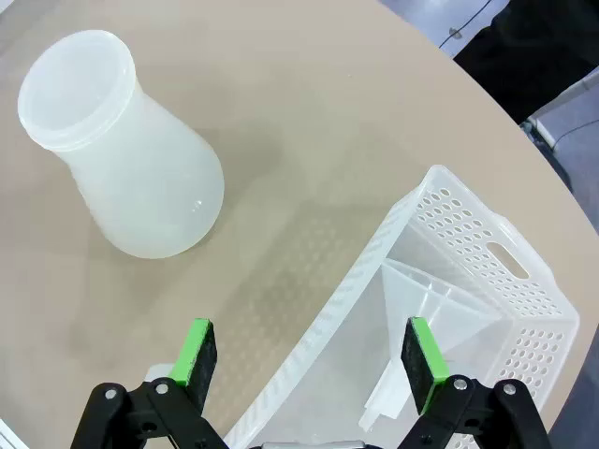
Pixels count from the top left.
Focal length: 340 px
Judging by eye, the point at [40, 416] is 8.0 in from the camera.
The point at [351, 325] has a depth from the camera of 10.5 in.
Between the point at [404, 210] and the point at [308, 360], the one lying at greater depth is the point at [404, 210].
The depth of the point at [390, 291] is 10.9 in.
The distance between the lens and the point at [57, 340] is 8.7 in.
The actual distance between the point at [351, 325] and the point at [40, 416] is close to 11.7 in.
